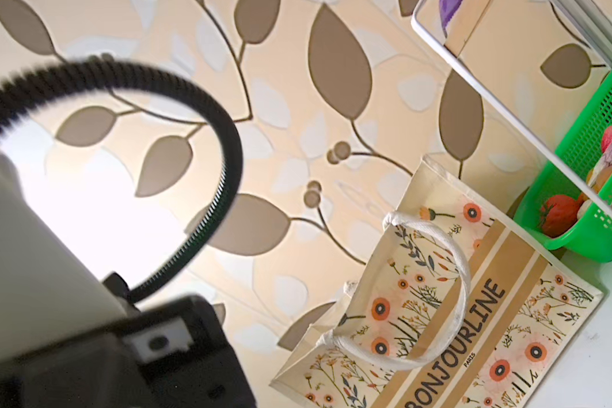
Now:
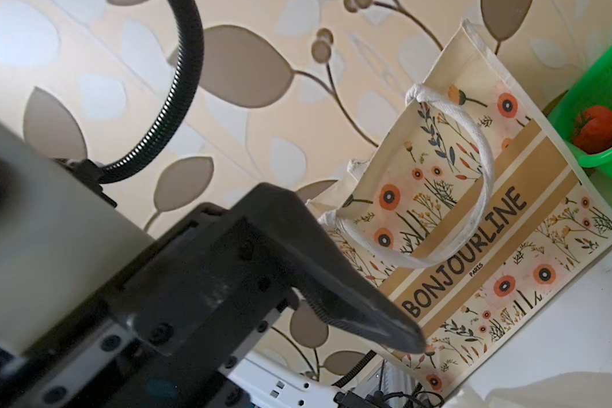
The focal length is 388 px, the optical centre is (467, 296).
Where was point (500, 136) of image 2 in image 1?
[470, 238]
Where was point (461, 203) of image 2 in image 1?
[445, 302]
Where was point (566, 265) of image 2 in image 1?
[554, 340]
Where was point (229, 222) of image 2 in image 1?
moved
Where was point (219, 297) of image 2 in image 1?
moved
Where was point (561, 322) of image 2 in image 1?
[559, 395]
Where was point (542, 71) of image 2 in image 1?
[503, 176]
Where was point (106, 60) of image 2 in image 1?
[134, 241]
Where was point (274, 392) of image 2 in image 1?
out of view
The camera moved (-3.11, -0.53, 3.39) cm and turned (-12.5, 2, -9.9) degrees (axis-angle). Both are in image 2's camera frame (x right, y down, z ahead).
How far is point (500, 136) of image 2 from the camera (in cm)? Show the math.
Same point in image 1: (470, 238)
Lens distortion: small, but non-square pixels can throw off triangulation
Depth ≈ 47.5 cm
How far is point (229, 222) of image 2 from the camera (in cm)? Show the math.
Same point in image 1: it moved, so can't triangulate
Depth ≈ 14.6 cm
